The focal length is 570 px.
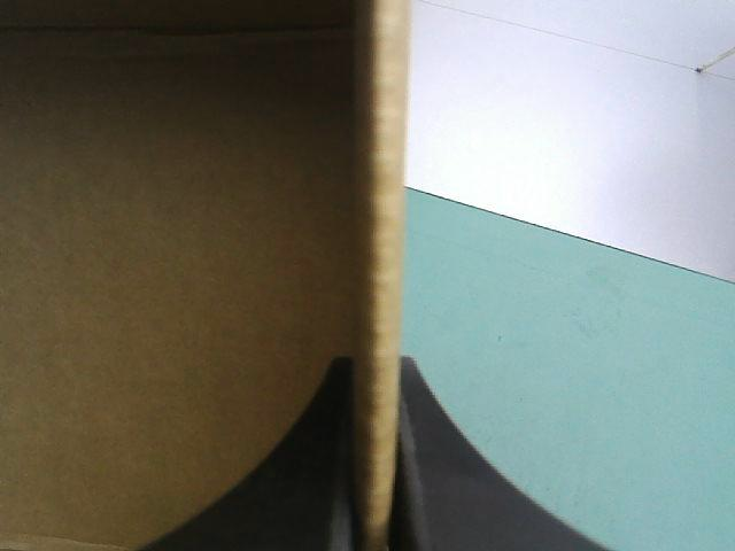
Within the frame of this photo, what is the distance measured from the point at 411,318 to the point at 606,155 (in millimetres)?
328

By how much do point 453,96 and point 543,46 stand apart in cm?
17.7

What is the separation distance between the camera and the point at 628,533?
0.422 metres

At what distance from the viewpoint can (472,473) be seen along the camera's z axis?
0.254 feet

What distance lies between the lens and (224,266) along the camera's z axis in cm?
17.0

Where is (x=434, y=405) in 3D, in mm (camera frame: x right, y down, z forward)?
(12, 27, 98)

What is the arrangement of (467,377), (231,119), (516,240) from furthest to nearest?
(516,240)
(467,377)
(231,119)

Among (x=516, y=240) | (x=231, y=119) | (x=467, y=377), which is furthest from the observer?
(x=516, y=240)

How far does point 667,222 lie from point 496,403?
0.297 meters

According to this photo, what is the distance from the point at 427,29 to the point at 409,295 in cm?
41.7

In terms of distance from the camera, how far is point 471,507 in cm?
6.8

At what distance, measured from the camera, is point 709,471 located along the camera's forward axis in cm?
45.5

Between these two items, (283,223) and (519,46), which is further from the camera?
(519,46)

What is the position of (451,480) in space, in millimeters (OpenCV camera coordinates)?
(11, 30, 75)

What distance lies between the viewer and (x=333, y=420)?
0.300 ft

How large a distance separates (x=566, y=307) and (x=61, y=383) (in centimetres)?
45.2

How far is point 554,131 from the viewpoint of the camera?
67.4 centimetres

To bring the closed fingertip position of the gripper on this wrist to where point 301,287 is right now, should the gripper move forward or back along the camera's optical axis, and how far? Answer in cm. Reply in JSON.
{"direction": "forward", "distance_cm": 4.6}

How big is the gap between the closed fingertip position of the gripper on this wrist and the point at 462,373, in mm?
378

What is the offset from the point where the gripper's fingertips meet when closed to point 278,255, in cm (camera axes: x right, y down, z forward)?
(-2.7, -3.0, 4.5)

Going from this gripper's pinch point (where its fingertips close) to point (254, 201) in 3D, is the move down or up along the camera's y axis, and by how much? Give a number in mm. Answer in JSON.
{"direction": "up", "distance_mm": 46}

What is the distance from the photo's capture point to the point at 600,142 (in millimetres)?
670

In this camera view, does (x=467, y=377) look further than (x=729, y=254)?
No

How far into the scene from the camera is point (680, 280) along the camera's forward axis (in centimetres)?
56.4

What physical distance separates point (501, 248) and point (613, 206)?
0.482 feet

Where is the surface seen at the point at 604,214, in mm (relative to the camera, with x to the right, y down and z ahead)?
(253, -37, 606)

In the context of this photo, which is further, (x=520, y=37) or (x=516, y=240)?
(x=520, y=37)
